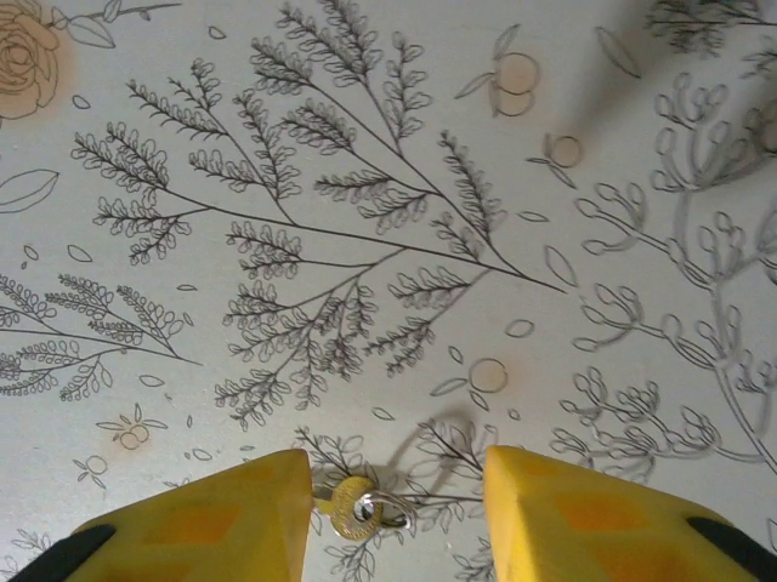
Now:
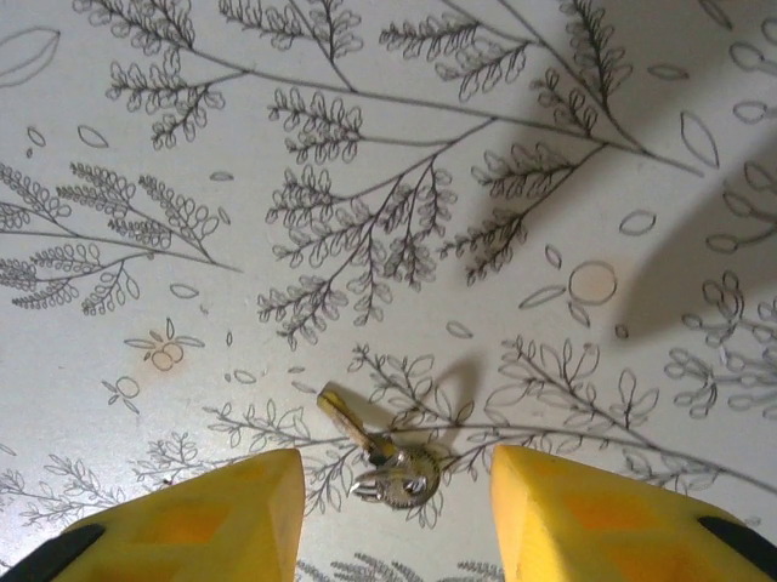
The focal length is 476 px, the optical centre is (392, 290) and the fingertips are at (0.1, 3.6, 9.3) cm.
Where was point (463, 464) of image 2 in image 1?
[390, 530]
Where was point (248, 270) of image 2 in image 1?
[207, 364]
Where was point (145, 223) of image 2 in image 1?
[120, 324]
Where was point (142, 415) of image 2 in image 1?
[108, 490]
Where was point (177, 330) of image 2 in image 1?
[144, 414]
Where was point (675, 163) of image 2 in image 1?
[544, 283]
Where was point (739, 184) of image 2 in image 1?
[593, 300]
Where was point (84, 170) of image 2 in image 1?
[70, 280]
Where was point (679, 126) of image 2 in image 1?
[544, 256]
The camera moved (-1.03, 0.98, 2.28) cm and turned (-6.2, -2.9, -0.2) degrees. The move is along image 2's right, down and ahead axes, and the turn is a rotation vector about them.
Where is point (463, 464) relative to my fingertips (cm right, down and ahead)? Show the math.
In image 1: (390, 530)
Lens distortion: small
Without the rotation = (390, 530) rotated by (6.2, 2.9, 0.2) degrees = (413, 469)
Parallax in x = 413 - 463 = -50 px
Pixels from centre = 413 - 392 = 21 px
Depth = (focal length × move right - pixels from centre × move ahead) / parallax = (476 × (-1.03) - 21 × 2.28) / (-50) = (-490.28 - 47.88) / (-50) = -538.16 / (-50) = 10.8 cm
Right of the camera = (x - centre x) × depth / focal length = (463 - 392) × 10.8 / 476 = 1.6 cm
Down from the camera = (y - centre y) × depth / focal length = (464 - 290) × 10.8 / 476 = 3.9 cm
Offset = (right, down, depth) - fingertips = (1.6, 3.9, 10.8) - (0.1, 3.6, 9.3) = (1.5, 0.3, 1.5) cm
Would the fingertips close on that exact spot? maybe
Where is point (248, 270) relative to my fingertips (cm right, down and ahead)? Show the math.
In image 1: (207, 364)
Lens distortion: small
Without the rotation = (207, 364) rotated by (6.2, 2.9, 0.2) degrees = (236, 310)
Parallax in y = 310 - 270 = 40 px
Pixels from centre = 310 - 290 = 20 px
Depth = (focal length × move down - pixels from centre × move ahead) / parallax = (476 × 0.98 - 20 × 2.28) / 40 = (466.48 - 45.6) / 40 = 420.88 / 40 = 10.5 cm
Right of the camera = (x - centre x) × depth / focal length = (248 - 392) × 10.5 / 476 = -3.2 cm
Down from the camera = (y - centre y) × depth / focal length = (270 - 290) × 10.5 / 476 = -0.4 cm
Offset = (right, down, depth) - fingertips = (-3.2, -0.4, 10.5) - (0.1, 3.6, 9.3) = (-3.3, -4.0, 1.2) cm
Would the fingertips close on that exact spot? no
